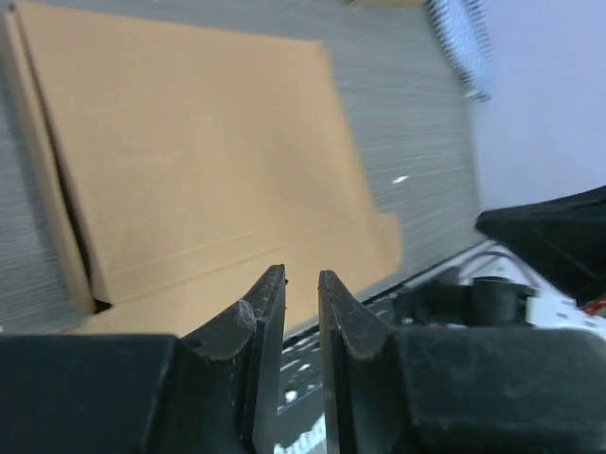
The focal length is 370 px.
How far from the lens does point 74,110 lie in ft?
0.733

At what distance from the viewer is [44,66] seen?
8.41 inches

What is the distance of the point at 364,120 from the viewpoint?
1.684 ft

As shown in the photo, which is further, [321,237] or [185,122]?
[321,237]

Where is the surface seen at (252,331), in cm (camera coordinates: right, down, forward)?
(-1.1, 2.3, 8.2)

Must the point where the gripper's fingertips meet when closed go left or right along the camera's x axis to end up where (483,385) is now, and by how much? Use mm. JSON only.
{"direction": "right", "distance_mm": 18}

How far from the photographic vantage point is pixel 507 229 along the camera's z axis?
26.1cm

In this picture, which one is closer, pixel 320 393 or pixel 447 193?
pixel 320 393

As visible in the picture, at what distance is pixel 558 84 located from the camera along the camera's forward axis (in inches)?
26.67

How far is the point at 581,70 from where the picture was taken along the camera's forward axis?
0.649 m

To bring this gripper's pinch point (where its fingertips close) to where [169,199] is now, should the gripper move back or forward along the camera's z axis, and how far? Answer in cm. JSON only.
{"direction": "forward", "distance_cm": 9.3}

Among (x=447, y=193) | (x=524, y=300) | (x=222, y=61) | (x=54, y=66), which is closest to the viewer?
(x=54, y=66)

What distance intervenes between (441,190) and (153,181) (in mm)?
540

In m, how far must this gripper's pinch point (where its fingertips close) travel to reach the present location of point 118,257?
0.131

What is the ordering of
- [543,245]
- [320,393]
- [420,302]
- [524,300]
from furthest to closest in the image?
[420,302] > [524,300] > [320,393] > [543,245]

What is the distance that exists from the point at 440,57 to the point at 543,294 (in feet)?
1.463

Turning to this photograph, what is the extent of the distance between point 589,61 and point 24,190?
2.745 ft

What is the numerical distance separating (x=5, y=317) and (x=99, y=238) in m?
0.102

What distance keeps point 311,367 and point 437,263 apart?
0.321m

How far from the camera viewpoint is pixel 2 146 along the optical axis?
0.249 m

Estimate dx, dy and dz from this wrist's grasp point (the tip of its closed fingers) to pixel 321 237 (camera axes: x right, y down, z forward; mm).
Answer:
(18, -9, 167)

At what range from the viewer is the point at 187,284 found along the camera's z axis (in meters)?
0.241

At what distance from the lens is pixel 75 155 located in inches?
8.74

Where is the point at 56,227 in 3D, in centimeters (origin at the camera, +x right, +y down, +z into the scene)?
(-16.2, -0.1, 24.0)

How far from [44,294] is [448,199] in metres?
0.615

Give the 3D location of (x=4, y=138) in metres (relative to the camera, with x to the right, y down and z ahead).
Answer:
(-0.204, -0.062, 0.250)

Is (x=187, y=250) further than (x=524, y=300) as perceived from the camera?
No
